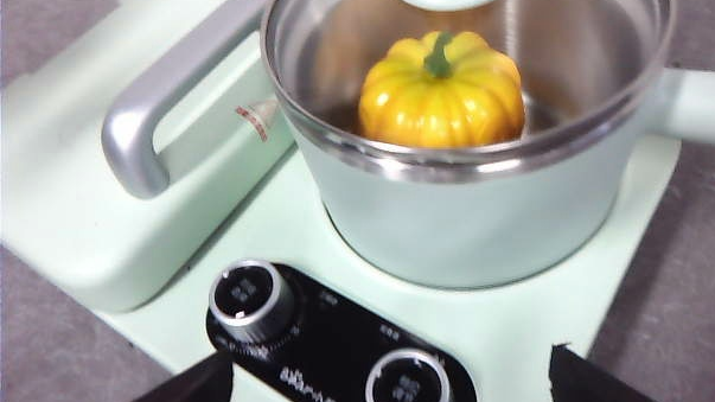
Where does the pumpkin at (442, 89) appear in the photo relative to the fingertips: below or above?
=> Above.
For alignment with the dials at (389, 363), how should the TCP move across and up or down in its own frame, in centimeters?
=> Left by 0.1 centimeters / down by 4.9 centimeters.
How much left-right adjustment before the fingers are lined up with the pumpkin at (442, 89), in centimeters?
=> Right by 2.3 centimeters.
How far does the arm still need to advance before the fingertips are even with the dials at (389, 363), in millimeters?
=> ~72 millimeters.
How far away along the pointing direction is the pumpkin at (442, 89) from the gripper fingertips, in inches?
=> ~5.5 inches.
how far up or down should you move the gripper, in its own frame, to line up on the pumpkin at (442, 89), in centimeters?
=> Up by 4.7 centimeters.
